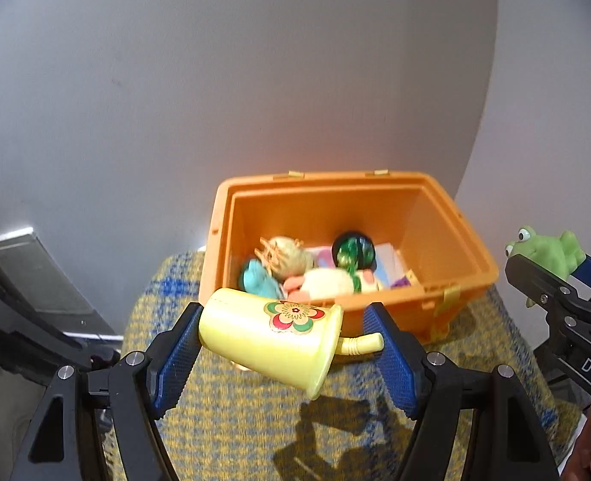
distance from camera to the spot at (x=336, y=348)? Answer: 3.7 inches
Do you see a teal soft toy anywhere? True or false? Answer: true
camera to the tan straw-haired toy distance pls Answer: 12.7 inches
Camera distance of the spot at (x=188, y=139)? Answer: 12.5 inches
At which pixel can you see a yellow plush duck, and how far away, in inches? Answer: I don't see the yellow plush duck anywhere in the frame.
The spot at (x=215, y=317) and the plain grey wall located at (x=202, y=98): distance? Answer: 11.4 inches
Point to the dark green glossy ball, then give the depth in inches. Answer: (x=352, y=252), 13.3 inches
